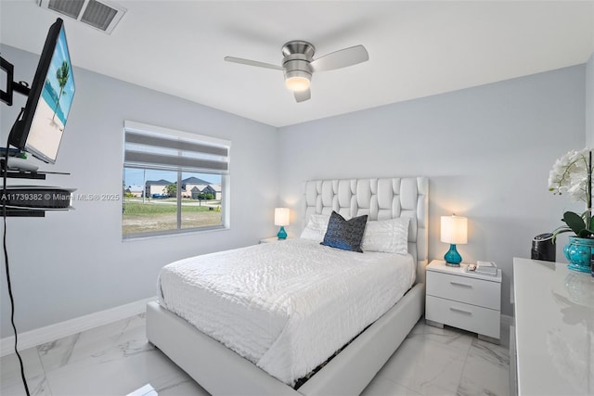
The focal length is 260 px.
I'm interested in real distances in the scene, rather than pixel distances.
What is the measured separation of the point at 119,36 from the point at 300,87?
4.71 ft

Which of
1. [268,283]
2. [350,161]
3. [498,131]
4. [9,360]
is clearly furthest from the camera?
[350,161]

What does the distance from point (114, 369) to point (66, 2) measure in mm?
2537

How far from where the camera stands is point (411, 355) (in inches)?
86.0

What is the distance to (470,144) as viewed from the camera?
112 inches

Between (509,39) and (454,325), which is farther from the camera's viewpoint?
(454,325)

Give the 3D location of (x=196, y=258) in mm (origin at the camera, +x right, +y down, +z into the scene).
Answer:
(-883, 529, 2324)

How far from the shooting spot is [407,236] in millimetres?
2949

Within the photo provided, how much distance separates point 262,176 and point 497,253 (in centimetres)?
322

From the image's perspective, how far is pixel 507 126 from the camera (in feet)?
8.69

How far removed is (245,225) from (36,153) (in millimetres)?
3104

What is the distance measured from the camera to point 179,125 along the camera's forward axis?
3287 millimetres

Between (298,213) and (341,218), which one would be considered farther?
(298,213)

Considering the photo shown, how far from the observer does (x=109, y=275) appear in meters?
2.72

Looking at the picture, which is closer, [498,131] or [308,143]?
[498,131]

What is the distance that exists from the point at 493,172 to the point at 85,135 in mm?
4065

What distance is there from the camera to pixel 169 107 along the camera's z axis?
3.17 metres

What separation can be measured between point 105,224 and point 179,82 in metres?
1.67

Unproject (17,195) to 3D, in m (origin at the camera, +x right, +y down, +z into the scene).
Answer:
(-0.92, -0.01, 0.88)

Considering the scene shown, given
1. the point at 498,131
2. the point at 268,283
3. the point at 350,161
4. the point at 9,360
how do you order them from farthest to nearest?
the point at 350,161, the point at 498,131, the point at 9,360, the point at 268,283

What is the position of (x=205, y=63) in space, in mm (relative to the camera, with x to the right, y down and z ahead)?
(-832, -1225, 2412)

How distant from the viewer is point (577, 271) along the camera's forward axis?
4.36 ft

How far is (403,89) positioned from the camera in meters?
2.92
